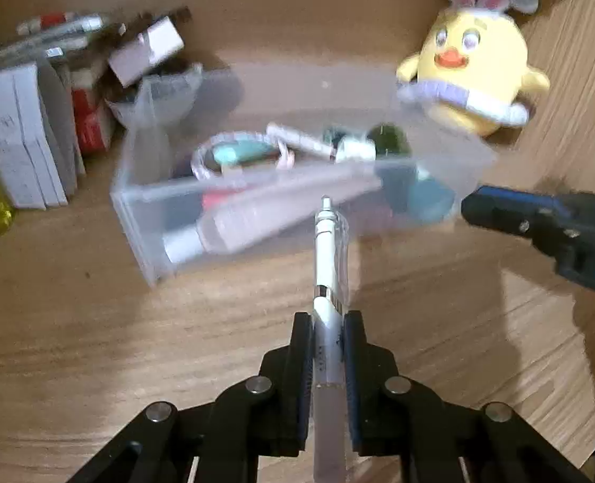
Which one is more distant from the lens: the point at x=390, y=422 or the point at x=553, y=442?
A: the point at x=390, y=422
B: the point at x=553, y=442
B
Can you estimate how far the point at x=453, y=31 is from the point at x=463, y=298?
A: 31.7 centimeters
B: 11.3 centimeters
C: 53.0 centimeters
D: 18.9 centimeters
A
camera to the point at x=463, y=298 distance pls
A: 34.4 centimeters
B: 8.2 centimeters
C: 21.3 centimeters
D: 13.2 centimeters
C
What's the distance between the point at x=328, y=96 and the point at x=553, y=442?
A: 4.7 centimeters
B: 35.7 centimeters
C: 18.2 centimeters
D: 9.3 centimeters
B
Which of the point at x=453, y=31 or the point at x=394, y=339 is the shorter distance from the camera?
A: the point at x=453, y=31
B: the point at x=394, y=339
B
